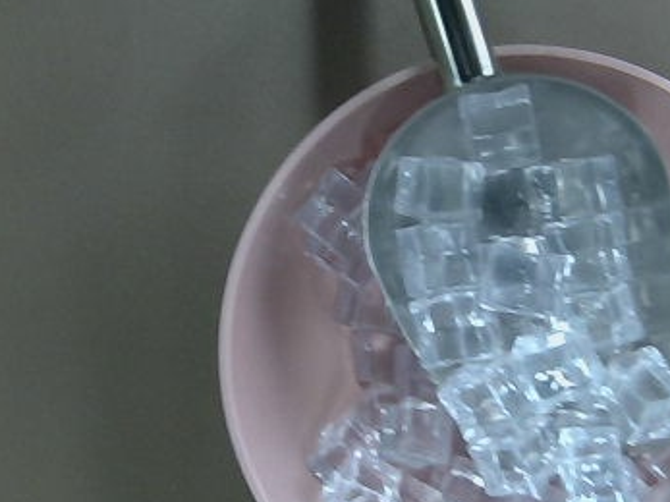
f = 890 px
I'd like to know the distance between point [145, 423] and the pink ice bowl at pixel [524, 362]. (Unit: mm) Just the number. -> 174
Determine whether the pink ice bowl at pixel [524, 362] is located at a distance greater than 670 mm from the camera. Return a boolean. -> False
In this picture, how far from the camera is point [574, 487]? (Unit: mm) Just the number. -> 291
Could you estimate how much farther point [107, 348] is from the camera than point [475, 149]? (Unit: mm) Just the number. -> 94
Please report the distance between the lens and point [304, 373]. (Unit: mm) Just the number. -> 344
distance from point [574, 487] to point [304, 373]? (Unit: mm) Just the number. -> 110
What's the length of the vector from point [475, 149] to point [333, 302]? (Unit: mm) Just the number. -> 96
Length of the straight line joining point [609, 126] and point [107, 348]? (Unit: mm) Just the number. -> 227
